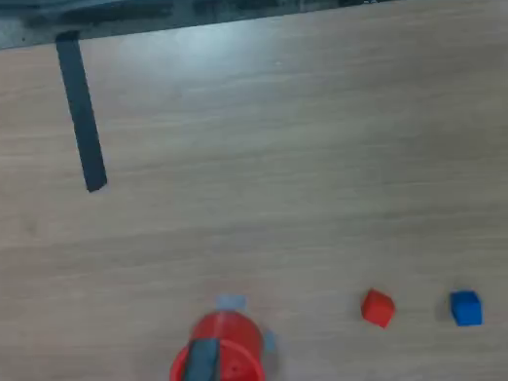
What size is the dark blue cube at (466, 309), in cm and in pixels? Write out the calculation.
Physical size ≈ 3.7 cm
Opposite edges: (464, 290), (468, 326)
Apparent size = √((468 - 464)² + (326 - 290)²) = 36 px
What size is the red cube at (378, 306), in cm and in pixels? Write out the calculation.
Physical size ≈ 3.4 cm
Opposite edges: (371, 322), (385, 294)
Apparent size = √((385 - 371)² + (322 - 294)²) = 31 px
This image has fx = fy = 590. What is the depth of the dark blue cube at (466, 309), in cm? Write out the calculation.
Depth = focal length · physical size / apparent size = 590 · 3.7 / 36 = 60.6 cm
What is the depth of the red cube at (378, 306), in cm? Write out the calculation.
Depth = focal length · physical size / apparent size = 590 · 3.4 / 31 = 64.7 cm
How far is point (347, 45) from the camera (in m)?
0.58
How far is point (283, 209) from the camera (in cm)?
62.7
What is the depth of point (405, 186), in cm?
61.5
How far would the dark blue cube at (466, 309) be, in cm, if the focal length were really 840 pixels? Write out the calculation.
Depth = focal length · physical size / apparent size = 840 · 3.7 / 36 = 86.3 cm
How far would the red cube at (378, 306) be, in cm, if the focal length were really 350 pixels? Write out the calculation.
Depth = focal length · physical size / apparent size = 350 · 3.4 / 31 = 38.4 cm
